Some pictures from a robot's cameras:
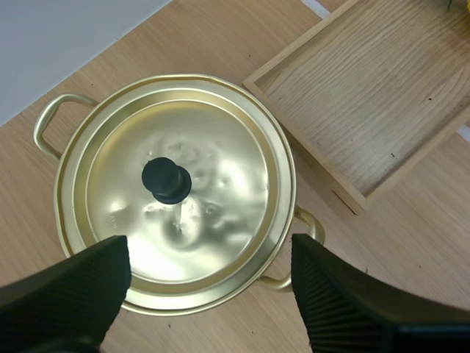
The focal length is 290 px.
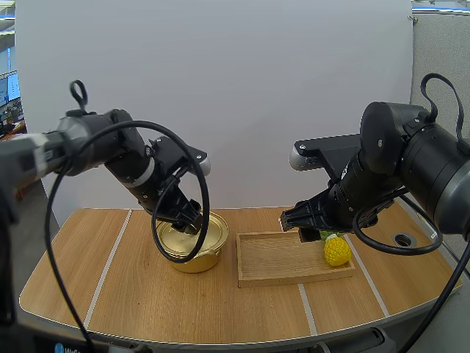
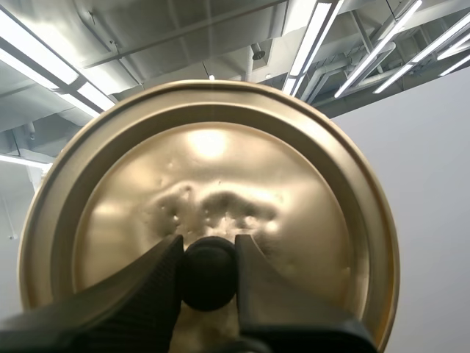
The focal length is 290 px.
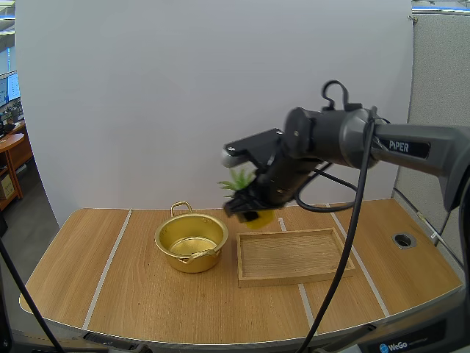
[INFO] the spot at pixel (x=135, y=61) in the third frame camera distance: 2416 mm
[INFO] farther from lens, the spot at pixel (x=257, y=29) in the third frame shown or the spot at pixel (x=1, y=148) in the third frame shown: The spot at pixel (x=1, y=148) in the third frame shown
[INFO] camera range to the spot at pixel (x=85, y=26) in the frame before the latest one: 1976 mm
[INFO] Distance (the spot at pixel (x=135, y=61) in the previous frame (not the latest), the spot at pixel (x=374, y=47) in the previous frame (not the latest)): 2556 mm
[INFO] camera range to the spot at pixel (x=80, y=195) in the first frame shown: 207 mm
